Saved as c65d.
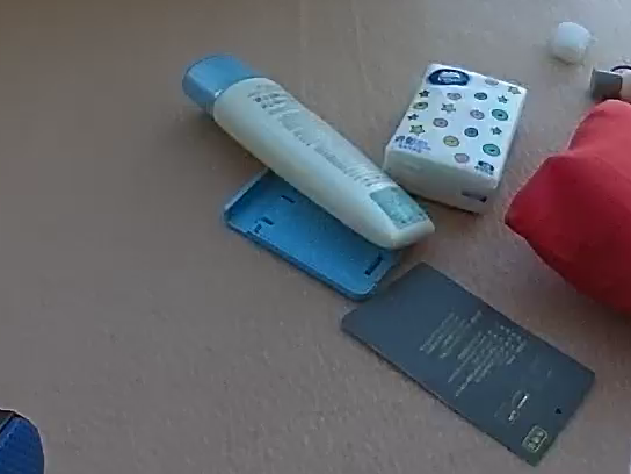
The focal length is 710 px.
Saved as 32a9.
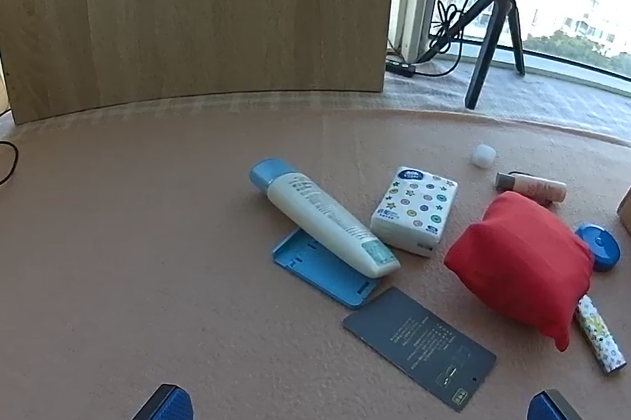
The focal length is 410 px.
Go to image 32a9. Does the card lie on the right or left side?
right
